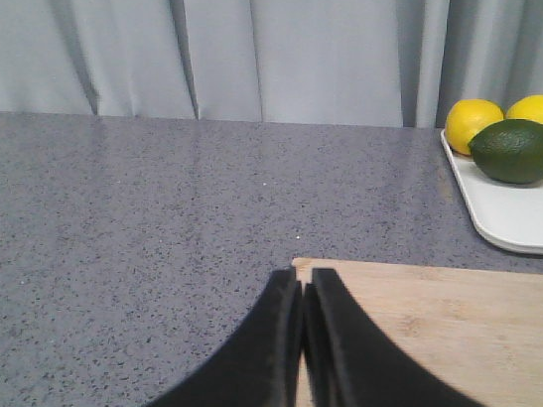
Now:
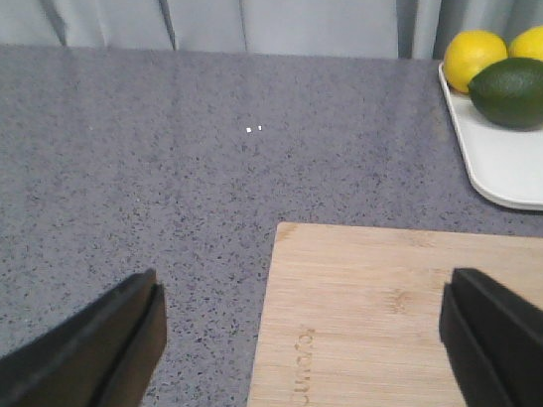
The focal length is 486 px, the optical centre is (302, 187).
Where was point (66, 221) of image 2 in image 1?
[92, 258]
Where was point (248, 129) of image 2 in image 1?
[264, 183]
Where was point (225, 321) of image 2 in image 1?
hidden
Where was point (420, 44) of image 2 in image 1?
[422, 115]
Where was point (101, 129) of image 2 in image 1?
[128, 182]
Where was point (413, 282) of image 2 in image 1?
[424, 310]
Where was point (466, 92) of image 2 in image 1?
[468, 154]
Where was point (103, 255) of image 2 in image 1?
[127, 287]
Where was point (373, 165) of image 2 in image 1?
[382, 214]
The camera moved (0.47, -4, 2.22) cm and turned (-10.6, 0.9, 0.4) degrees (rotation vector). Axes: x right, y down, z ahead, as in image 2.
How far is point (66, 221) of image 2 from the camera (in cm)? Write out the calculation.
In image 1: (92, 258)
Lens distortion: small
With the camera's turn undone = (92, 258) rotated by (10.6, -0.9, -0.4) degrees = (85, 169)
Disparity in y = 169 - 221 = -52 px
Pixels from centre = 169 - 187 = -18 px
Depth = (focal length * move down - pixels from centre * move ahead) / disparity = (486 * (-4) - (-18) * 2.22) / (-52) = (-1944 - (-39.96)) / (-52) = -1904.04 / (-52) = 36.6 cm
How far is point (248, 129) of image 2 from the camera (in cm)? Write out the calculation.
In image 1: (264, 183)
Lens distortion: small
With the camera's turn undone = (264, 183) rotated by (10.6, -0.9, -0.4) degrees = (255, 92)
Disparity in y = 92 - 129 = -37 px
Pixels from centre = 92 - 187 = -95 px
Depth = (focal length * move down - pixels from centre * move ahead) / disparity = (486 * (-4) - (-95) * 2.22) / (-37) = (-1944 - (-210.9)) / (-37) = -1733.1 / (-37) = 46.8 cm
